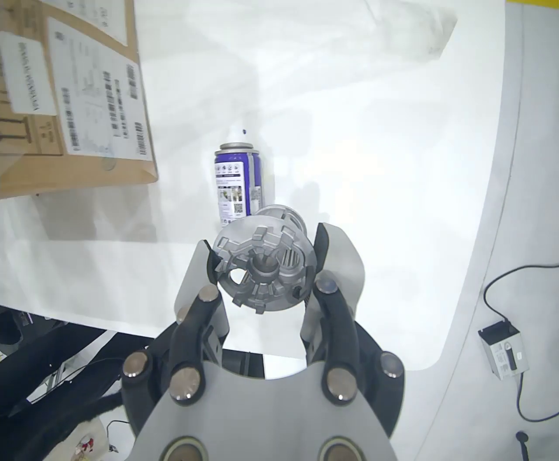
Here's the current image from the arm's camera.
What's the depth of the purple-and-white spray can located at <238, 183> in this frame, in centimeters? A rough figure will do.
Around 19 cm
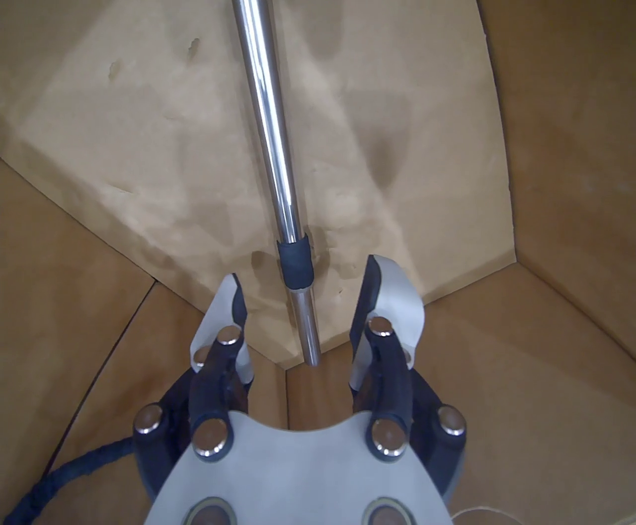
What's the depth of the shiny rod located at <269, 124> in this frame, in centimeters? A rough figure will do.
Around 10 cm
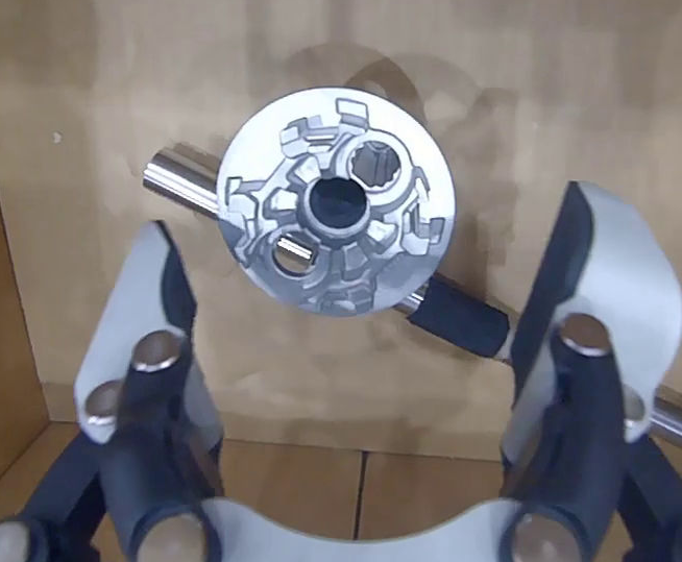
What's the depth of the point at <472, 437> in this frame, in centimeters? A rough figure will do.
Around 22 cm
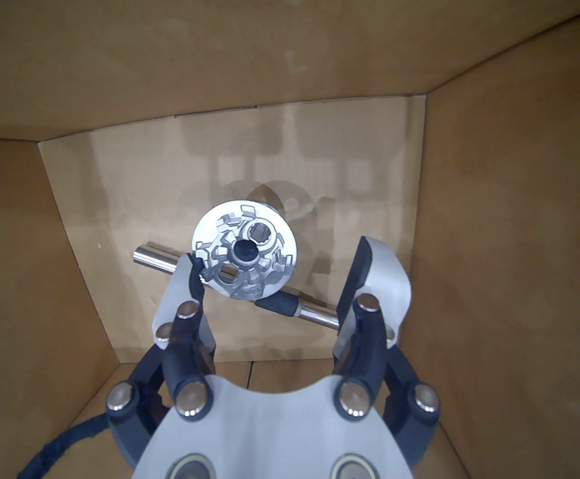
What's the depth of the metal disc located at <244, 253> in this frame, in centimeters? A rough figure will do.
Around 13 cm
